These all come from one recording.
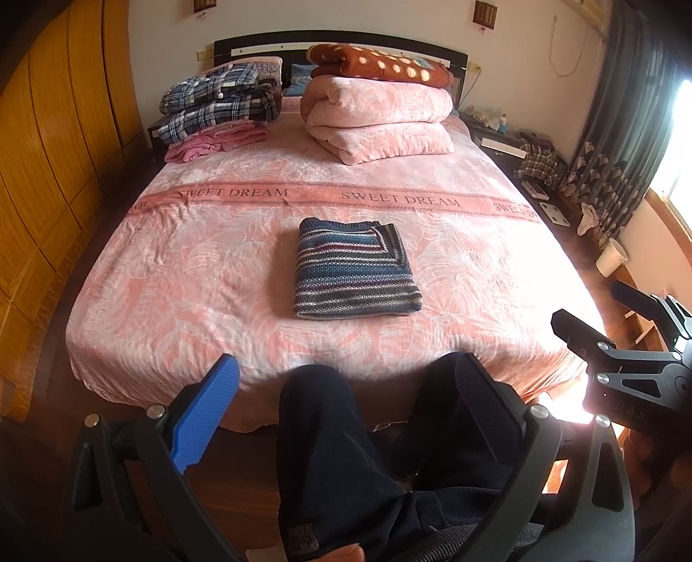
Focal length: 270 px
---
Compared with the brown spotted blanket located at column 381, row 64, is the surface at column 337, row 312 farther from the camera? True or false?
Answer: false
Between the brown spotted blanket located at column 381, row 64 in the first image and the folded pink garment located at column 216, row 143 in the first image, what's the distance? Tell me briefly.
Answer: That's roughly 79.5 centimetres.
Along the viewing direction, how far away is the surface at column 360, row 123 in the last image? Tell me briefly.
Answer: It's roughly 87.4 centimetres from the lens.
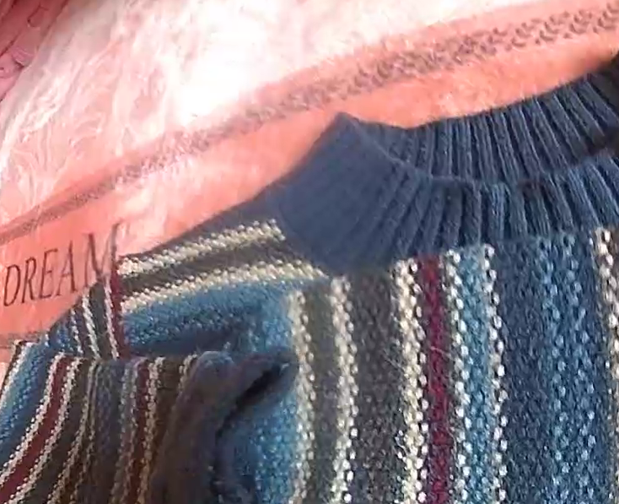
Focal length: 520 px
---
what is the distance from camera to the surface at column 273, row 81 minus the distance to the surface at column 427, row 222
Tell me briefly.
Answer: The gap is 8.9 centimetres.
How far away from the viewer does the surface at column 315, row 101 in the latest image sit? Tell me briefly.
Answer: The surface at column 315, row 101 in the latest image sits about 24.2 centimetres away.
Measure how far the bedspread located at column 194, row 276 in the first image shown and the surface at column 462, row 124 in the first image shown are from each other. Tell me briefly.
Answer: It comes to 190.5 centimetres.
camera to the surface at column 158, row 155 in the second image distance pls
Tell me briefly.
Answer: The camera is 31.3 centimetres from the surface at column 158, row 155 in the second image.
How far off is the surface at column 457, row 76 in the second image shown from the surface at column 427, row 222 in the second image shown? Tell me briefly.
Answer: The distance is about 7.0 centimetres.
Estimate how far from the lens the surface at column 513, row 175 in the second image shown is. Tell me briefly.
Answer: The depth is 16.7 centimetres.
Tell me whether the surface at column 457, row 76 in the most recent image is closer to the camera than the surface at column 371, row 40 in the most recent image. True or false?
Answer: true
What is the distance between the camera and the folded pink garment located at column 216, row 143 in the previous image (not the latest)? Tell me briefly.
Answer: Maybe 99.3 centimetres.
